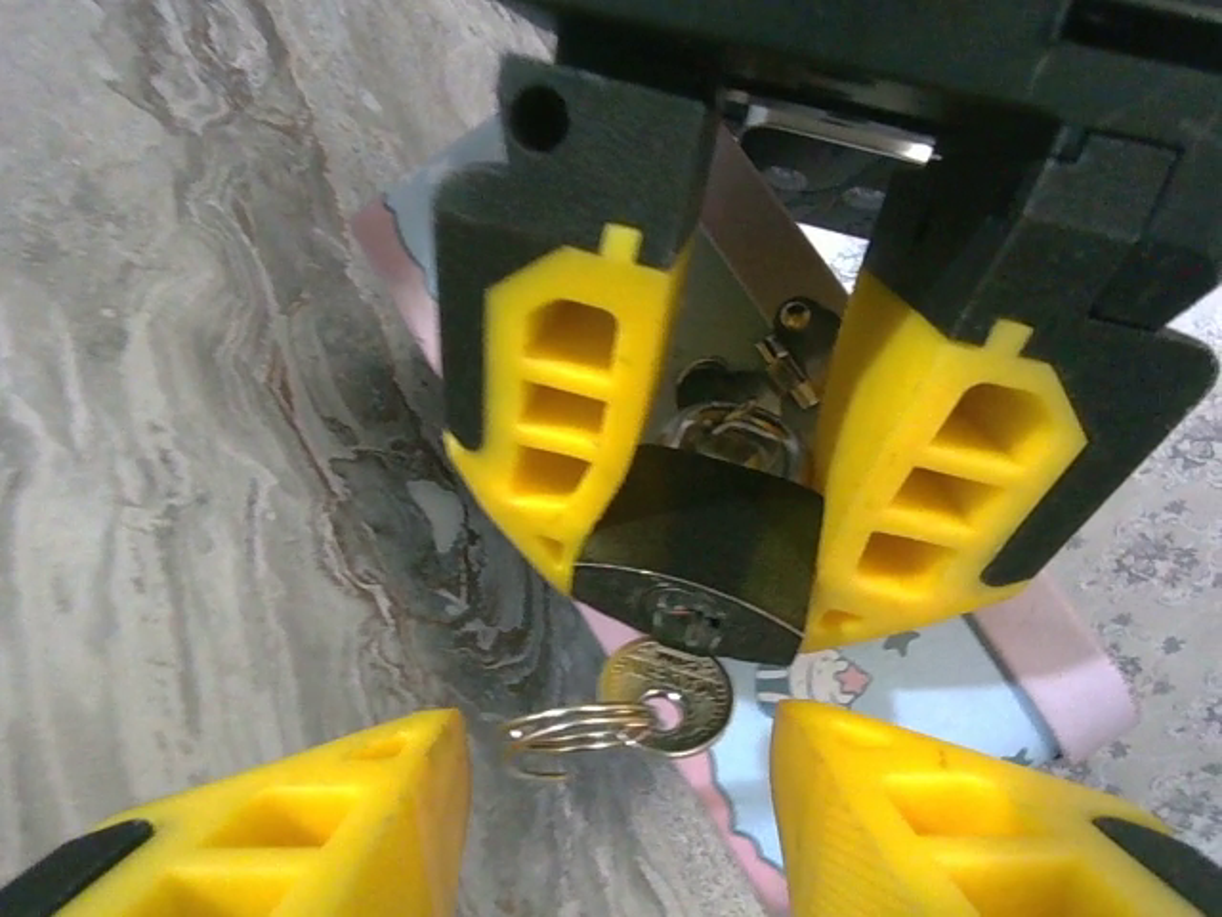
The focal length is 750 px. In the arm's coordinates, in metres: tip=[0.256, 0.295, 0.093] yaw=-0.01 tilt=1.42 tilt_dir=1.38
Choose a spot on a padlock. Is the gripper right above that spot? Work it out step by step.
Padlock: pixel (697, 554)
Where the gripper would land: (276, 895)
Error right in the picture ≈ -0.007 m, ignoring height (the point only appears right of the landing spot because of the viewpoint)
Error up in the picture ≈ 0.016 m
Picture right, in the arm's axes = (cos(yaw), sin(yaw)) = (cos(-0.01), sin(-0.01)) = (1.000, -0.010)
Picture up, in the arm's axes = (-sin(yaw), cos(yaw)) = (0.010, 1.000)
Move = error right × picture right + error up × picture up = -0.007 × (1.000, -0.010) + 0.016 × (0.010, 1.000) = (-0.007, 0.016) m
Goal = tip + move = (0.256, 0.295) + (-0.007, 0.016) = (0.249, 0.311) m
Distance to move = √((-0.007)² + 0.016²) = 0.017 m
Lined up (within 0.02 m)? 0.017 < 0.02, so yes
